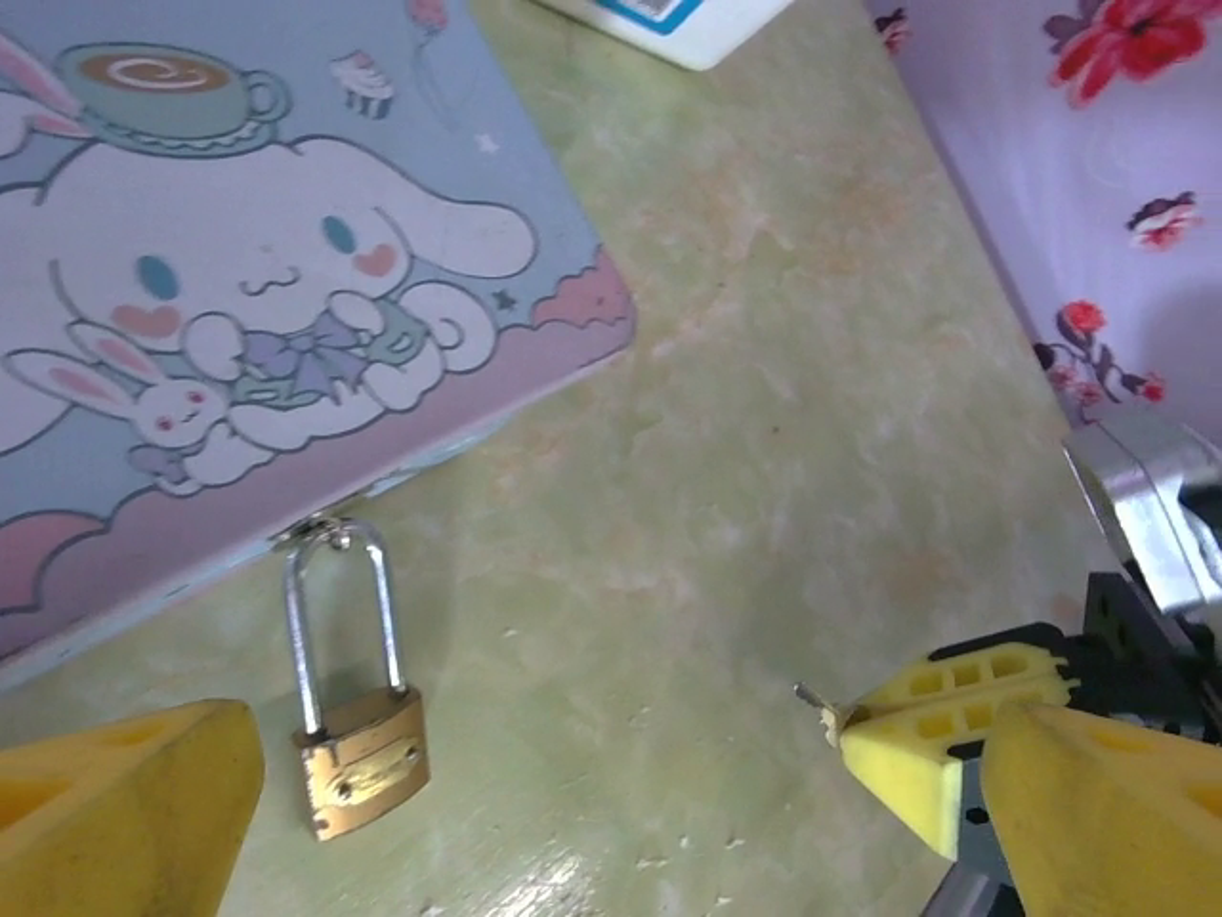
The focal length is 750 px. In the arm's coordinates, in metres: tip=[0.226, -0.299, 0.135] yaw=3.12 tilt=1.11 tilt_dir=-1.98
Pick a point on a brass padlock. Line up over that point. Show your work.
Brass padlock: at (363, 746)
Where the gripper would land: (347, 748)
Error right in the image ≈ 0.004 m
Error up in the image ≈ 0.001 m
Image right, in the arm's axes = (cos(yaw), sin(yaw)) = (cos(3.12), sin(3.12)) = (-1.000, 0.022)
Image up, in the arm's axes = (-sin(yaw), cos(yaw)) = (-0.022, -1.000)
Move = error right × image right + error up × image up = 0.004 × (-1.000, 0.022) + 0.001 × (-0.022, -1.000) = (-0.004, -0.001) m
Goal = tip + move = (0.226, -0.299) + (-0.004, -0.001) = (0.222, -0.300) m
Length of the move = √((-0.004)² + (-0.001)²) = 0.004 m
Already lined up (within 0.02 m)? 0.004 < 0.02, so yes
